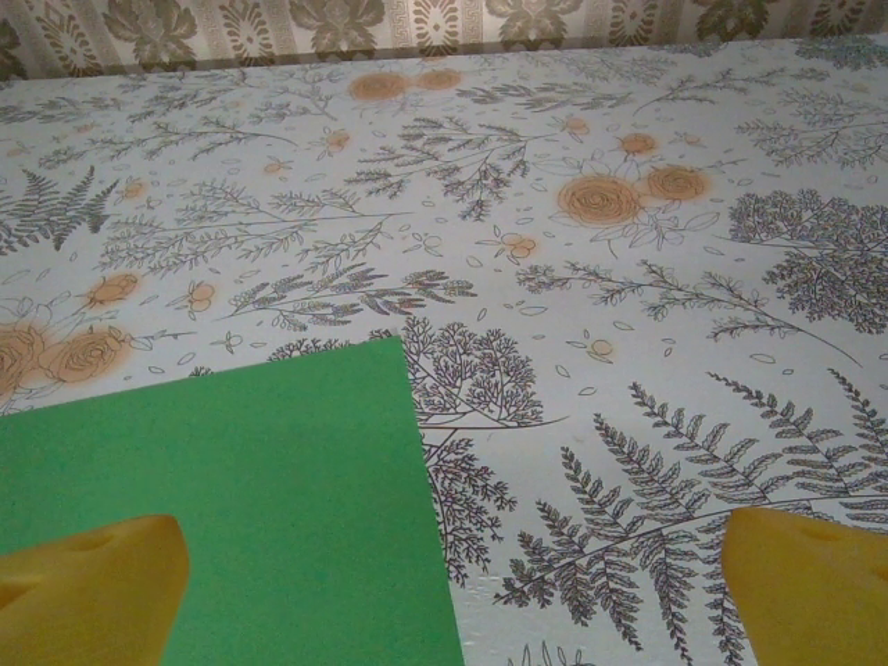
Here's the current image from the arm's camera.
how far left or right do the fingers have to go to be in line with the sheet at column 236, row 500
In cm, please.
Answer: left: 7.1
Question for the scene: gripper goes 3 cm ahead in its facing direction — is the sheet at column 236, row 500 still beyond it?
Answer: yes
